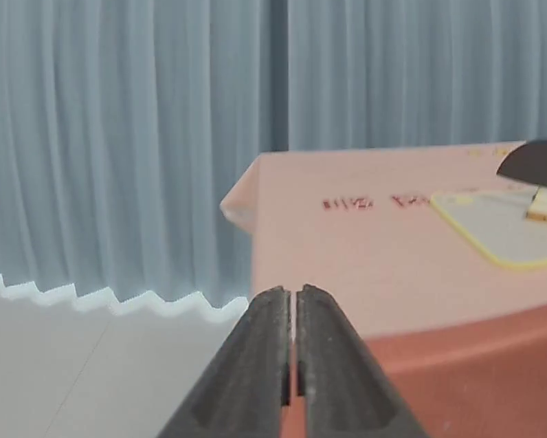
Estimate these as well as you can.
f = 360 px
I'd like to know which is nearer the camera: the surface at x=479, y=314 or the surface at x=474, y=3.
the surface at x=479, y=314

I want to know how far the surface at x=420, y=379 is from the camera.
roughly 20.2 cm

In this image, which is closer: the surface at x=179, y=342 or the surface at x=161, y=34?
the surface at x=161, y=34

